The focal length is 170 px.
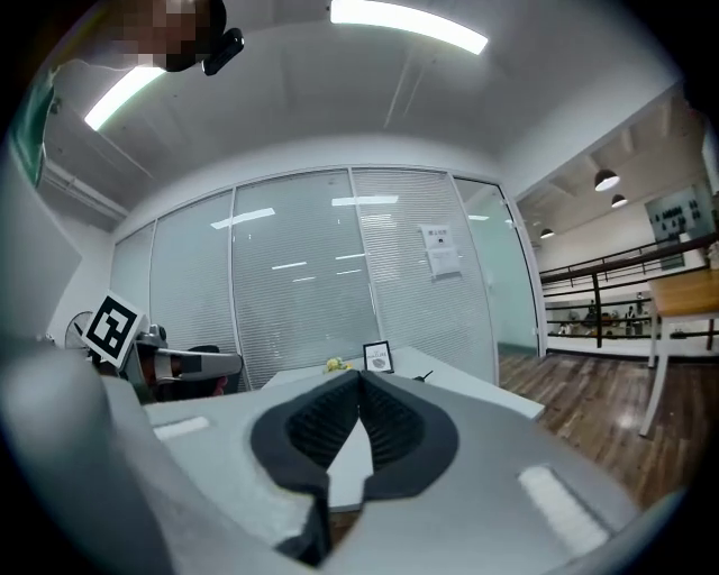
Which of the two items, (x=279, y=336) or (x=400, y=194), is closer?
(x=279, y=336)

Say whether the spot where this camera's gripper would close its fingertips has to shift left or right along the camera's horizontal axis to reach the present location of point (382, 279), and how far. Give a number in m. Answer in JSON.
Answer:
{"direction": "right", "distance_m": 0.181}

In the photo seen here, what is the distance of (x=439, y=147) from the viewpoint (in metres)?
1.640

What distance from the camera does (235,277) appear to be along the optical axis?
117.6cm

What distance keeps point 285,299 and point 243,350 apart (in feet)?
1.784

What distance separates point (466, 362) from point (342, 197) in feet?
6.099

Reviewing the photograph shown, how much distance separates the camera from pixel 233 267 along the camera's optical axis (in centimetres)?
118.3

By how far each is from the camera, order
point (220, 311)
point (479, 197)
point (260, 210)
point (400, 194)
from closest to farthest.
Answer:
point (220, 311) < point (260, 210) < point (400, 194) < point (479, 197)

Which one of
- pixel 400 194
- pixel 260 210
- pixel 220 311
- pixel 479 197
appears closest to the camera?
pixel 220 311

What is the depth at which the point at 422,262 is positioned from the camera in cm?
138.6

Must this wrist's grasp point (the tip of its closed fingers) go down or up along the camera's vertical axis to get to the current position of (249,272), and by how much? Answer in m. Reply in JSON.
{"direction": "up", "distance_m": 0.170}

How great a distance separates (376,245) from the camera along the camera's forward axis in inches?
53.20

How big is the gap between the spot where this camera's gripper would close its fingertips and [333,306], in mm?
1162

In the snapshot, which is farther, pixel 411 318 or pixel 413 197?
pixel 413 197

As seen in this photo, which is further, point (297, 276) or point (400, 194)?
point (400, 194)

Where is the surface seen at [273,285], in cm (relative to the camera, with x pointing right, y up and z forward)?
(-66.3, 1.0, 121.0)

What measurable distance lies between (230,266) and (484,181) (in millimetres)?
2989

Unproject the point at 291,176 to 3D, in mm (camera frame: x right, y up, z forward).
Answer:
(-638, 1023, 1344)

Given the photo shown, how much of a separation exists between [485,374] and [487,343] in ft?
1.060

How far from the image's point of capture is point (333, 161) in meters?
1.422

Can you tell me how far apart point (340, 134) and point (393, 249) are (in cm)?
146.6

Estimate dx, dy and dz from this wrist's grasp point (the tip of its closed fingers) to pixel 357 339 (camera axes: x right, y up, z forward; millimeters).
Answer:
(-13, -343, 1132)

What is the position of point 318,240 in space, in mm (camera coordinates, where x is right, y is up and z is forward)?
(-332, 367, 1295)

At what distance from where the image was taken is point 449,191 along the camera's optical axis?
154.5cm

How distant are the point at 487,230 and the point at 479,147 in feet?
4.790

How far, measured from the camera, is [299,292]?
1229 mm

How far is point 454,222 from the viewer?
1.487 m
